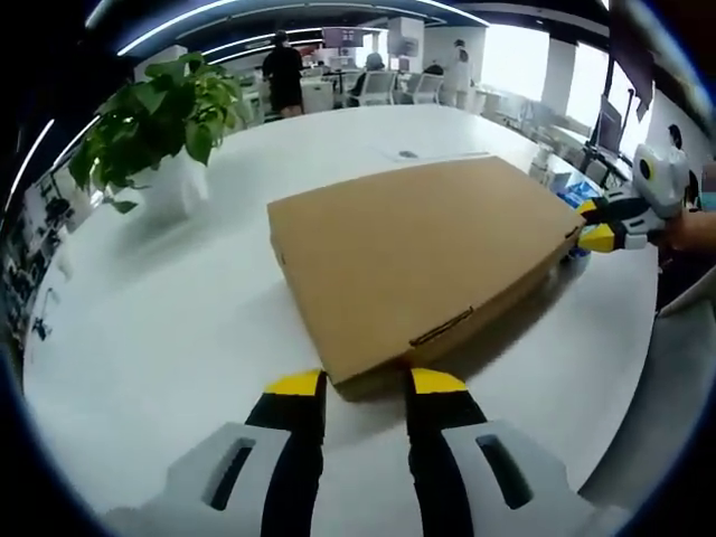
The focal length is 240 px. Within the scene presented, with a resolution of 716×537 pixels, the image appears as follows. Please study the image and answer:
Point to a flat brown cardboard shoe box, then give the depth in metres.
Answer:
[414,257], 0.135 metres

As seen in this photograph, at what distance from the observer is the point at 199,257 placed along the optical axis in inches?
10.55

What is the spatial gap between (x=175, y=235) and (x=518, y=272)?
0.463 meters

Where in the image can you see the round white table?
[158, 337]

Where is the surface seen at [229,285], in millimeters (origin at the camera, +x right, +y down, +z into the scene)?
(-156, 22, 238)

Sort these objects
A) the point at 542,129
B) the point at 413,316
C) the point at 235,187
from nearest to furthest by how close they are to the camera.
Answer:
the point at 413,316
the point at 235,187
the point at 542,129

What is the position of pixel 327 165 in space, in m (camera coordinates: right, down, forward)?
(-0.077, -0.198, 0.429)

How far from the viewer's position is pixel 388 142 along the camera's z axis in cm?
51.5

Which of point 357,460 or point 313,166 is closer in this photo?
point 357,460

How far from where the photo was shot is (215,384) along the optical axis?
0.163 m

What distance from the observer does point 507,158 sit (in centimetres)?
50.4

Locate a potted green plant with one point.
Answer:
[158,118]

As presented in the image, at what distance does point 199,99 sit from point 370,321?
45.5cm

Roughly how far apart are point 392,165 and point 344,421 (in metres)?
0.422

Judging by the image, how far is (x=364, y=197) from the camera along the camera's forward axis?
0.176 metres

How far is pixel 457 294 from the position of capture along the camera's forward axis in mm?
117

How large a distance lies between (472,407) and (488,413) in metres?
0.119

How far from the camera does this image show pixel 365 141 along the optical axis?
520 mm

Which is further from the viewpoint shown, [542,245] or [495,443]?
[542,245]

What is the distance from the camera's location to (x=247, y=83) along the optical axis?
3.787m
